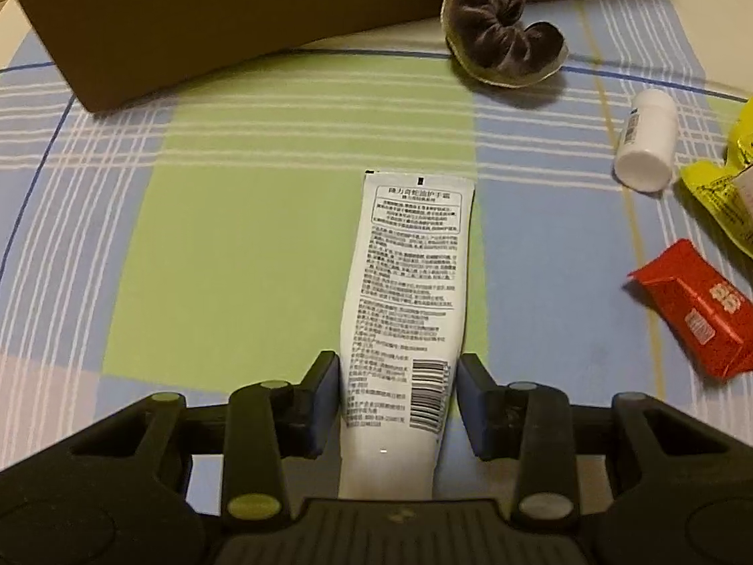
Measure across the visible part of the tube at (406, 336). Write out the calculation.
Physical size: about 4.0 cm
Edge pixels: (340, 332), (462, 341)
Size in the image = sqrt((462 - 340)^2 + (341 - 332)^2) = 122 px
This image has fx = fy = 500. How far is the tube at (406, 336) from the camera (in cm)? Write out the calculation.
Distance = focal length * physical size / size in the image = 500 * 4.0 / 122 = 16.4 cm
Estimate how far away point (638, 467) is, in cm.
6.7
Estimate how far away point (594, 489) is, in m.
0.151
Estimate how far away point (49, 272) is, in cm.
18.1
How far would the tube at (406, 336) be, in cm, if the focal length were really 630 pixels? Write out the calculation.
Distance = focal length * physical size / size in the image = 630 * 4.0 / 122 = 20.7 cm
